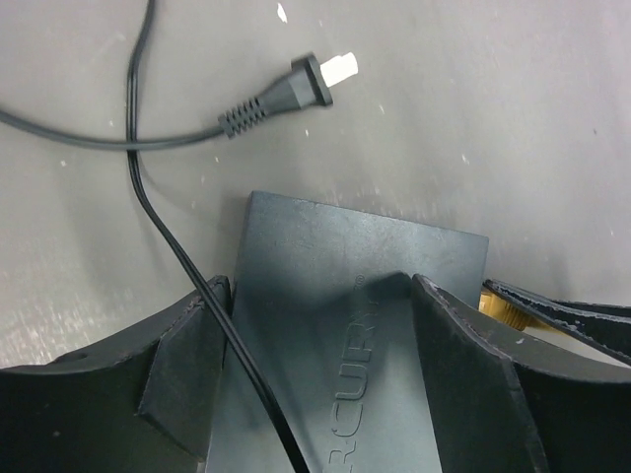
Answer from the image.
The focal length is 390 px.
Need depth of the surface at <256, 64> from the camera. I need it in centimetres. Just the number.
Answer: 15.8
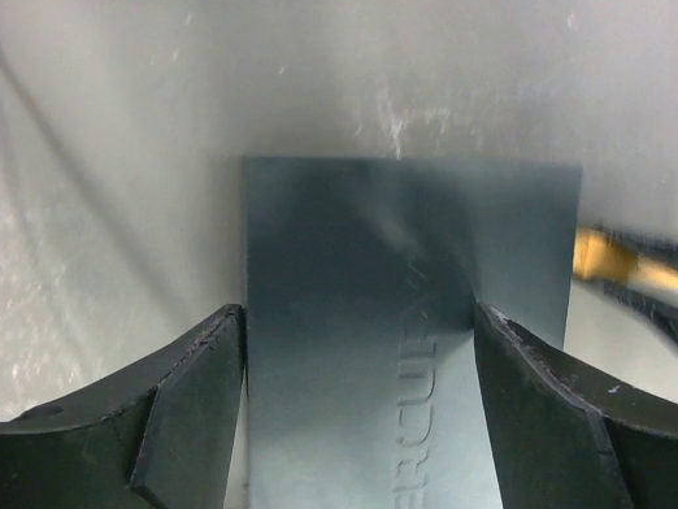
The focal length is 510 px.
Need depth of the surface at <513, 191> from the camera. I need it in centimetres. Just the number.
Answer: 14.7
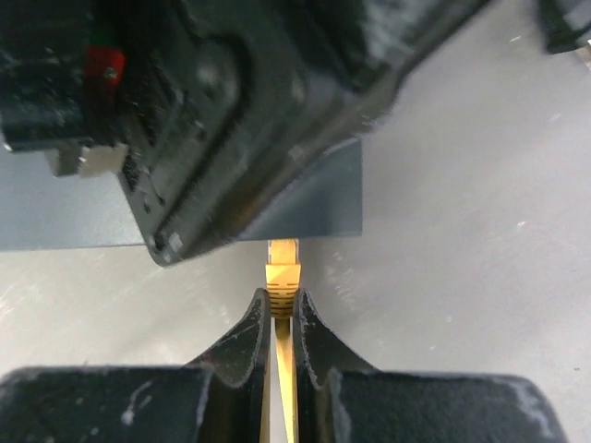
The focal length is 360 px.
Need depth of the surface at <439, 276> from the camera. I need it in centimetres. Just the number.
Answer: 16.5
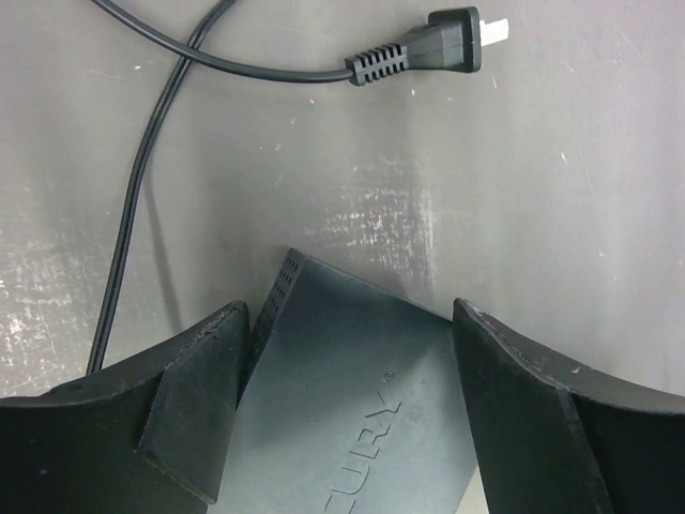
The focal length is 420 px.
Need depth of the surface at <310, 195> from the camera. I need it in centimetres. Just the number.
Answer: 15.4
